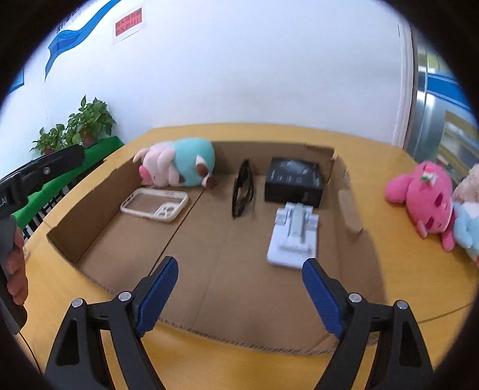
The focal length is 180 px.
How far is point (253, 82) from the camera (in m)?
0.641
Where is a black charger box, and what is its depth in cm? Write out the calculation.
Location: (293, 180)
Opposite edges: (265, 178), (323, 185)
Apparent size = sqrt((323 - 265)^2 + (185 - 178)^2) = 58 px
True size ≈ 9.7 cm
Distance from the camera = focal length * true size / apparent size = 180 * 9.7 / 58 = 30.1 cm
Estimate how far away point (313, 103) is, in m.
0.636
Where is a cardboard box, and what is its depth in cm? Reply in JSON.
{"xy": [228, 295], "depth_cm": 19.6}
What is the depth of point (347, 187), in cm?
23.2
